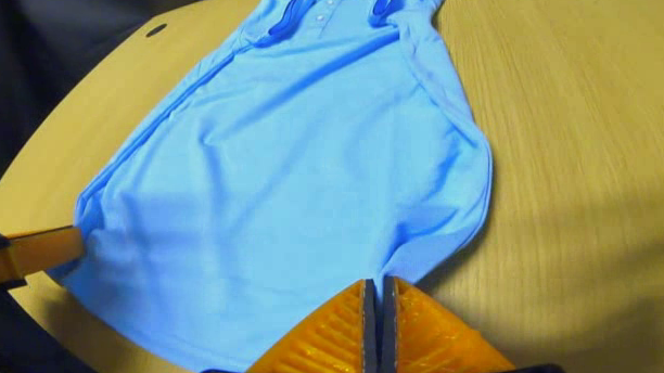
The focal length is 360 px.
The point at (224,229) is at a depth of 23 centimetres.
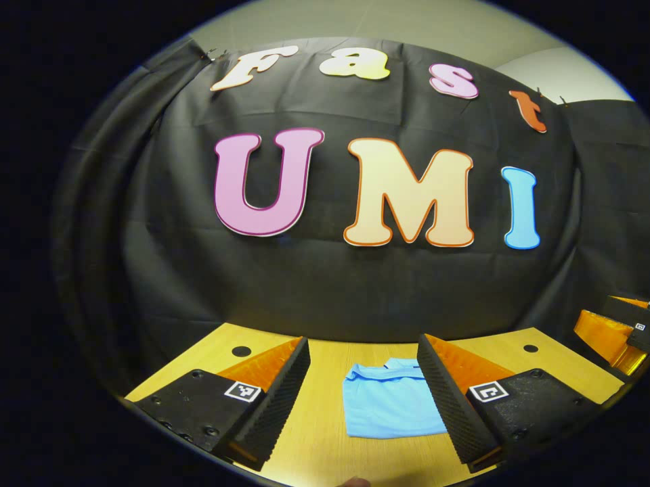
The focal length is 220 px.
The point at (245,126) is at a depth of 50 centimetres.
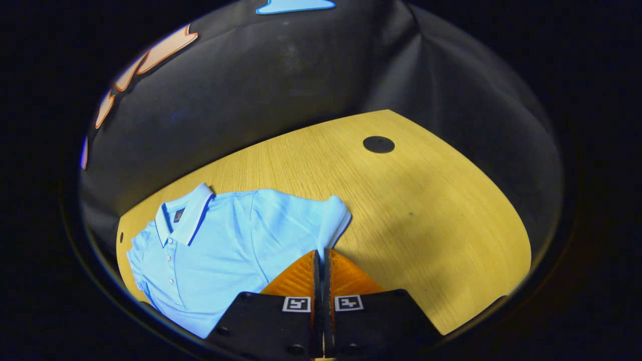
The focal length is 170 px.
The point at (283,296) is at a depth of 6 centimetres.
